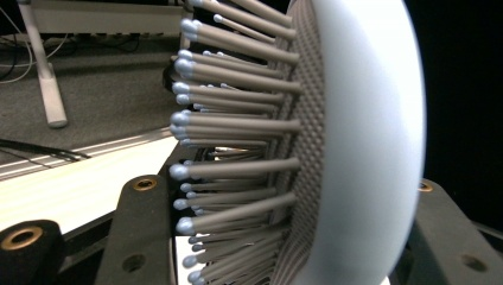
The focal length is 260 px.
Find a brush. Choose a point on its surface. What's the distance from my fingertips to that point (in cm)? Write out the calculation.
Where the fingertips would meet: at (274, 147), depth ≈ 11.2 cm
Brush: at (299, 192), depth ≈ 6.7 cm
Forward = object depth - fingertip depth = 6.7 - 11.2 = -4.5 cm
Right of the fingertips ≈ 0.3 cm
Down from the fingertips ≈ 1.1 cm
Distance = √(forward² + right² + down²) = √((-4.5)² + 0.3² + 1.1²) = 4.6 cm
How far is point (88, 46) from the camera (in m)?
1.65
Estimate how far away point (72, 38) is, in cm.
164.7
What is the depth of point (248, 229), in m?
0.08
